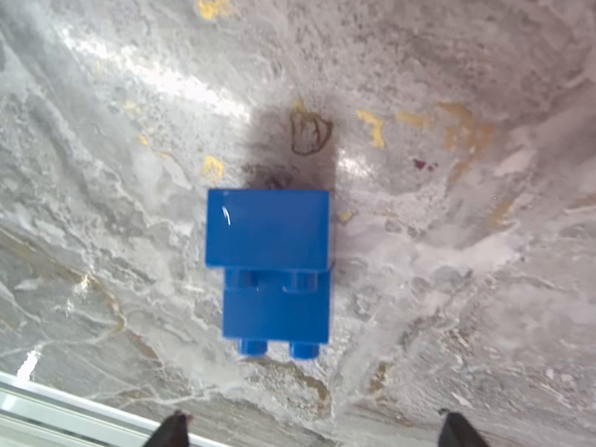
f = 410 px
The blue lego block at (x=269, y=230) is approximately 29 millimetres in width.
